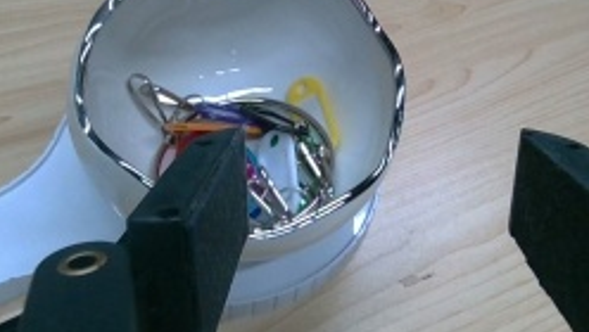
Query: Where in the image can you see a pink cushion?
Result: I can't answer that: there isn't a pink cushion in the photo.
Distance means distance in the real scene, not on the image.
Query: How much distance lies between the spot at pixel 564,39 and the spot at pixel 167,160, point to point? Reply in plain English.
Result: I get 32.5 centimeters.
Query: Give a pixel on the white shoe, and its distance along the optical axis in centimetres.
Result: This photo doesn't show any white shoe.
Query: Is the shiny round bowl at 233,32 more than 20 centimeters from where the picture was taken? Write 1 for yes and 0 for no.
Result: 1
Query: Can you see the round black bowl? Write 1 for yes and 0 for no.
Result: 0
